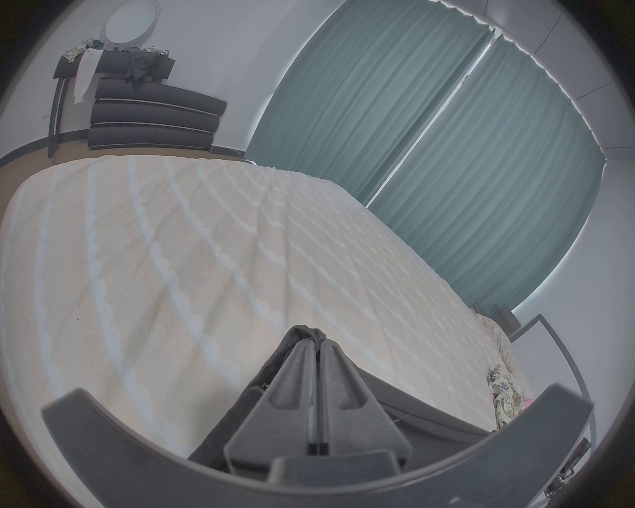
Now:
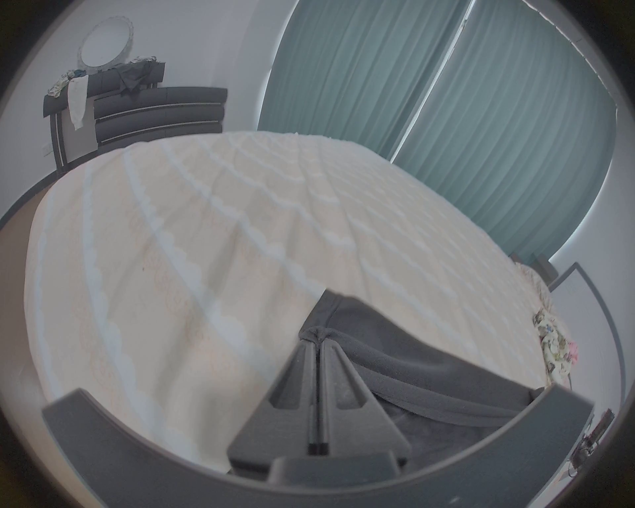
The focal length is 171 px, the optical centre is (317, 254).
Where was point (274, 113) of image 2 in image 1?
[265, 137]
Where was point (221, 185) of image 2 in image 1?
[167, 229]
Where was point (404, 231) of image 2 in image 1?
[354, 296]
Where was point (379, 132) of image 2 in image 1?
[361, 175]
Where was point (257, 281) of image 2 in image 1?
[172, 354]
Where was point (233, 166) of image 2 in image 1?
[188, 204]
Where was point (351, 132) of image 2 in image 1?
[334, 170]
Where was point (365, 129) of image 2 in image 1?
[348, 170]
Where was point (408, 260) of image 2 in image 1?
[347, 333]
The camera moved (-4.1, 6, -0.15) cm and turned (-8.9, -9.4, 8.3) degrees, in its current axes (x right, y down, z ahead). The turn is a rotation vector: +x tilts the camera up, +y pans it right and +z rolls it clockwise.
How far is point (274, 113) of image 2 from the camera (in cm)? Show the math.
Match in image 1: (265, 137)
Lens distortion: too large to triangulate
Depth by eye ≈ 153.0 cm
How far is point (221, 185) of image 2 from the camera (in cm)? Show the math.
Match in image 1: (167, 229)
Lens distortion: too large to triangulate
Depth by eye ≈ 21.6 cm
